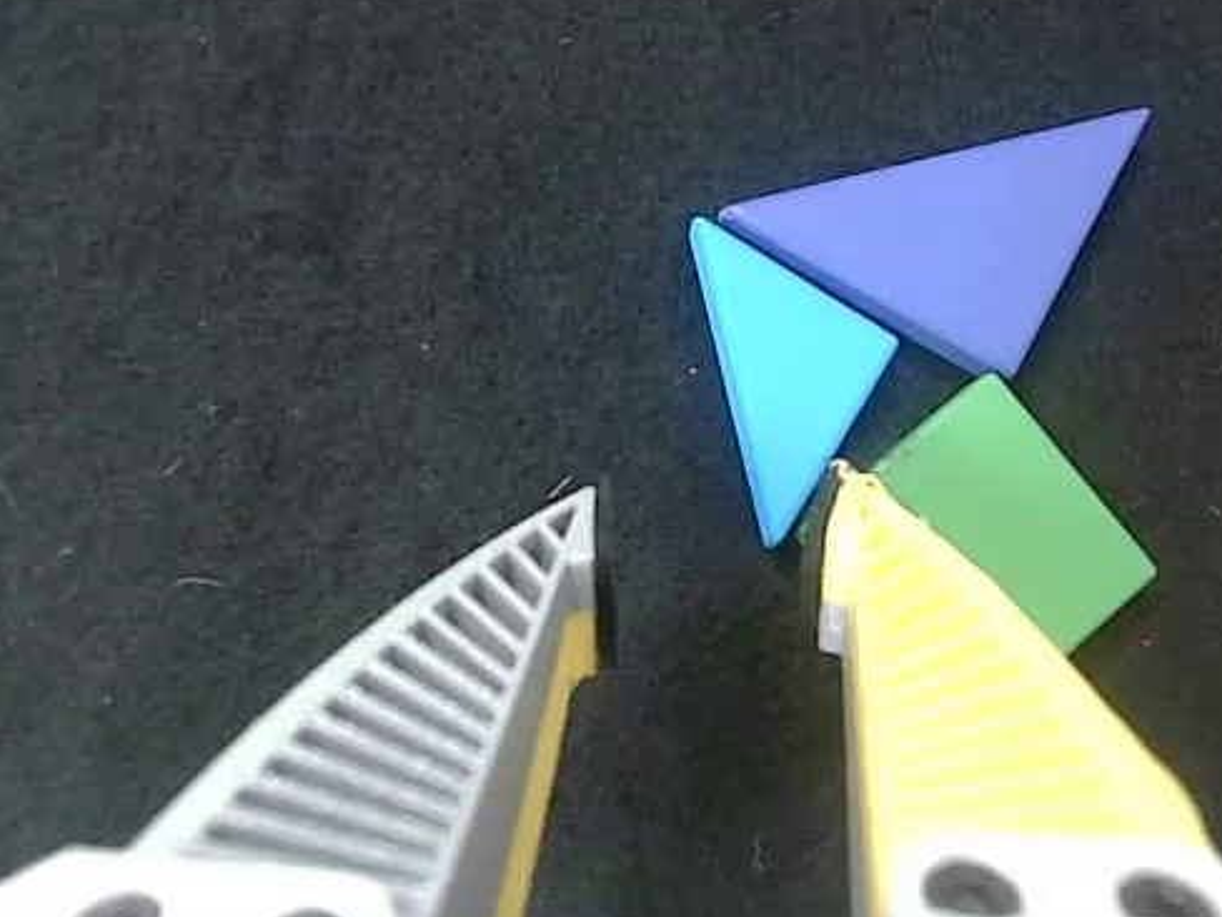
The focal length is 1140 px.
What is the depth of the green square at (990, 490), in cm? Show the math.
Physical size ~ 3.5 cm
Edge pixels: (928, 419), (1105, 620)
Apparent size = sqrt((1105 - 928)**2 + (620 - 419)**2) = 268 px
Distance = focal length * physical size / apparent size = 1140 * 3.5 / 268 = 14.9 cm
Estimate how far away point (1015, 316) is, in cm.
16.1
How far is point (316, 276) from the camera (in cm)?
16.5
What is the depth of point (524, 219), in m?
0.17
